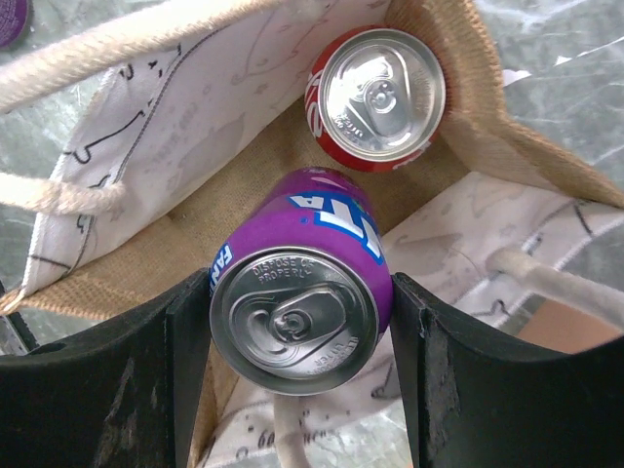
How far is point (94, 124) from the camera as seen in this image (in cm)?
13.0

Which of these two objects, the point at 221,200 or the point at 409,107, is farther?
the point at 221,200

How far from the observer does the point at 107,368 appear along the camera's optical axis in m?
0.061

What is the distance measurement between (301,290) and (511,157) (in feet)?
0.357

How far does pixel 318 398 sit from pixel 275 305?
0.070 m

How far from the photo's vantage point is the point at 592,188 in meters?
0.137

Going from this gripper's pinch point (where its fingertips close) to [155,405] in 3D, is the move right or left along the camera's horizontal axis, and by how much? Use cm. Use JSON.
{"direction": "left", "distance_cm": 3.1}

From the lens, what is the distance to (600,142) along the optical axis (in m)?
0.279

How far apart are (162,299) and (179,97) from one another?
0.292 ft

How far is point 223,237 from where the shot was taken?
292 mm

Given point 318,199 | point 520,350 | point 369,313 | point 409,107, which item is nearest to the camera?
point 520,350

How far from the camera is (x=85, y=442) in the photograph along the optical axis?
60 millimetres

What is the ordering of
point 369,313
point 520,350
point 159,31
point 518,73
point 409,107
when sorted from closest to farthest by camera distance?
point 520,350
point 159,31
point 369,313
point 409,107
point 518,73

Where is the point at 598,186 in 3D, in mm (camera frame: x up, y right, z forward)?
(16, 98, 134)

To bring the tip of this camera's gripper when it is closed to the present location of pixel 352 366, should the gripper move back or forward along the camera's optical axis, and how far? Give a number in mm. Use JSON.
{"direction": "back", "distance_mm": 24}

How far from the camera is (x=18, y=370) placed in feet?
0.146

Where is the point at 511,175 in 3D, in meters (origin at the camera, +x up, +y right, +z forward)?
(0.027, 0.095, 0.189)

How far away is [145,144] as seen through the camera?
156 mm

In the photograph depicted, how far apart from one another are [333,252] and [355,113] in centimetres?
7.4

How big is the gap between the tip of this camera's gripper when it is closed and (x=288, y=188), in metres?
0.038

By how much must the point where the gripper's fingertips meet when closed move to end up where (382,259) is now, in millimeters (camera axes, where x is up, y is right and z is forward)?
(7, 25, -18)

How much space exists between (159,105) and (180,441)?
0.386 feet

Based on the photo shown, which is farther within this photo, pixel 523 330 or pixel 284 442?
pixel 523 330

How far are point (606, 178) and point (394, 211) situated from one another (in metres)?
0.160

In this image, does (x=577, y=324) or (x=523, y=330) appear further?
(x=523, y=330)

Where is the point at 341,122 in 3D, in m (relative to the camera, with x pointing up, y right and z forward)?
(0.047, 0.010, 0.164)

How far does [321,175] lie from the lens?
18.4 centimetres
